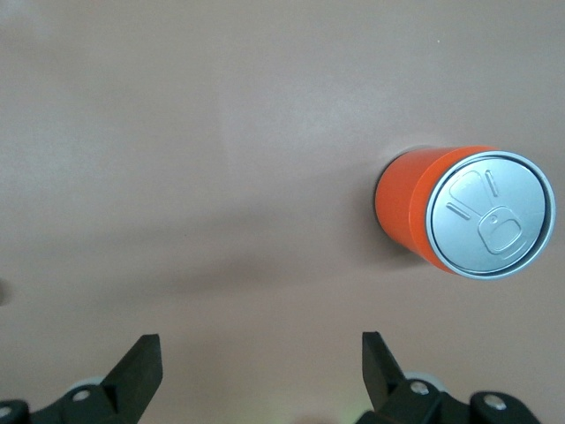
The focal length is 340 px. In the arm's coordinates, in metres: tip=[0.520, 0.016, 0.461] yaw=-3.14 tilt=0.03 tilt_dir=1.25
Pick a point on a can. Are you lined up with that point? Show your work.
Can: at (471, 208)
Going straight down, the gripper lands at: (278, 209)
Offset right in the picture ≈ 0.245 m
Offset up in the picture ≈ 0.027 m
Picture right, in the arm's axes = (cos(yaw), sin(yaw)) = (cos(-3.14), sin(-3.14)) = (-1.000, -0.002)
Picture up, in the arm's axes = (-sin(yaw), cos(yaw)) = (0.002, -1.000)
Move = offset right × picture right + offset up × picture up = 0.245 × (-1.000, -0.002) + 0.027 × (0.002, -1.000) = (-0.245, -0.027) m
Target = tip + move = (0.520, 0.016) + (-0.245, -0.027) = (0.275, -0.011) m
Distance to move = √((-0.245)² + (-0.027)²) = 0.246 m
Lined up (within 0.02 m)? 0.246 ≥ 0.02, so no
